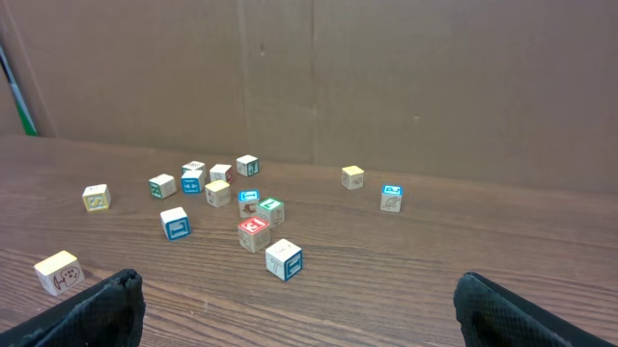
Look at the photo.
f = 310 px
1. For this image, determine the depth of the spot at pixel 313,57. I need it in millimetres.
Around 575 millimetres
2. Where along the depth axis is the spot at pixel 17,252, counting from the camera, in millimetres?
Around 404 millimetres
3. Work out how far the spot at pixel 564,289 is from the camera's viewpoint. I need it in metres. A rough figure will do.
Around 0.34 metres
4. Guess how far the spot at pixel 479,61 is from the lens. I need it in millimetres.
Around 503 millimetres
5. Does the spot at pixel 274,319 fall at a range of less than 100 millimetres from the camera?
No
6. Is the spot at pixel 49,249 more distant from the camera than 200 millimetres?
Yes
